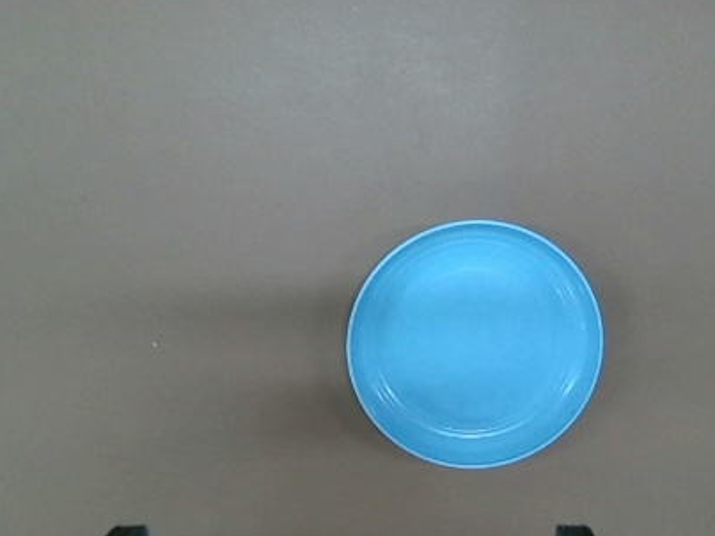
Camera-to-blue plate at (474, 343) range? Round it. About 21 inches
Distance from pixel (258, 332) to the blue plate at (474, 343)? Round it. About 7 inches
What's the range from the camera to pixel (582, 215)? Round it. About 21 inches
